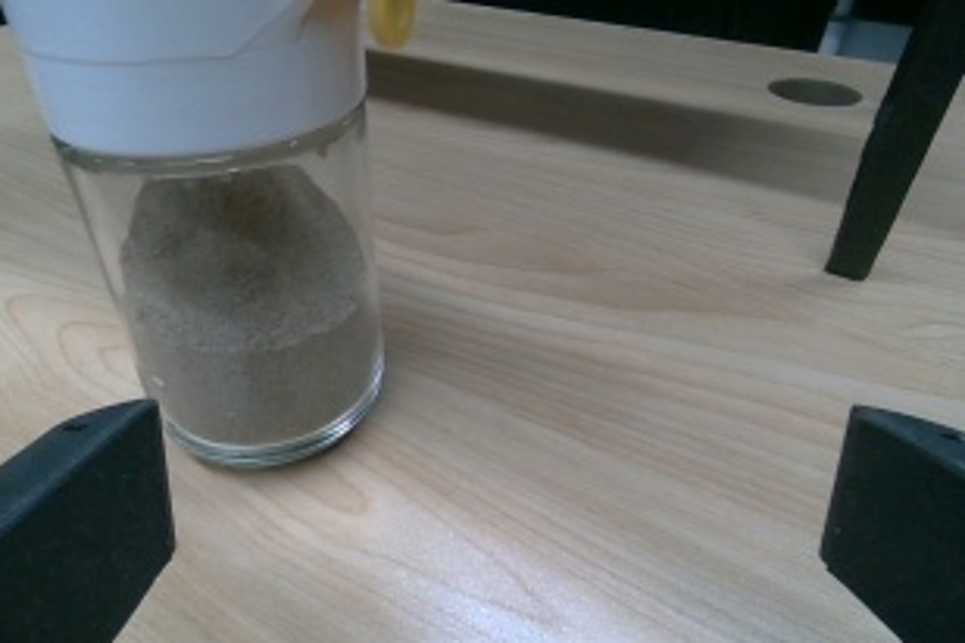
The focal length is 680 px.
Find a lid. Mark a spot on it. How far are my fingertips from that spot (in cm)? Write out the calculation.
Where the fingertips would meet: pixel (487, 413), depth ≈ 11.2 cm
Lid: pixel (163, 76), depth ≈ 10.4 cm
Forward = object depth − fingertip depth = 10.4 − 11.2 = -0.8 cm
Right of the fingertips ≈ -5.0 cm
Down from the fingertips ≈ -5.2 cm
Straight-line distance = √(forward² + right² + down²) = √((-0.8)² + (-5.0)² + (-5.2)²) = 7.3 cm
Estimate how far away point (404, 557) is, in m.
0.146
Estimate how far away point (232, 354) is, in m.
0.139
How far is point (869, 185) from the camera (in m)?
0.212
